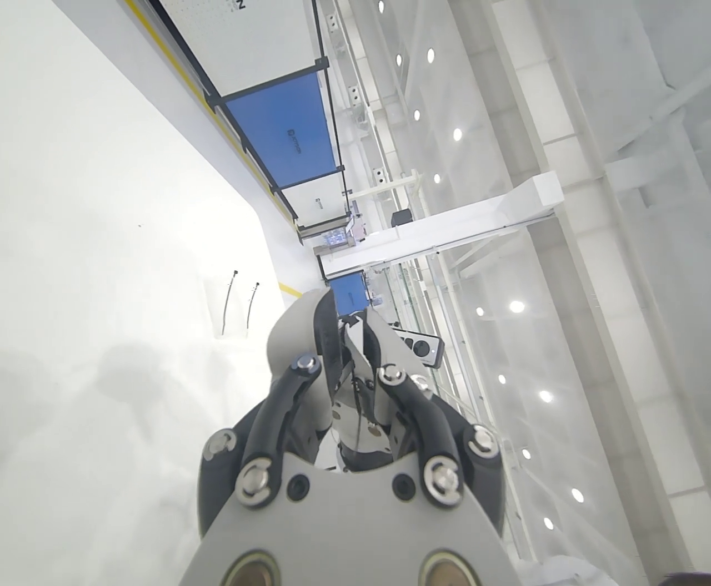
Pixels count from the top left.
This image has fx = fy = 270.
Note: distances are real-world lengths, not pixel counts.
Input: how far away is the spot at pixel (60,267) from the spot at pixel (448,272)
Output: Around 4.98 meters.
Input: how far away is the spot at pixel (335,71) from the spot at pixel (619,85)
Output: Around 3.76 meters.
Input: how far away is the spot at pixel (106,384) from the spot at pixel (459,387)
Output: Around 5.74 meters.
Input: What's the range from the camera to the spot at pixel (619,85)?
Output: Around 1.73 meters.
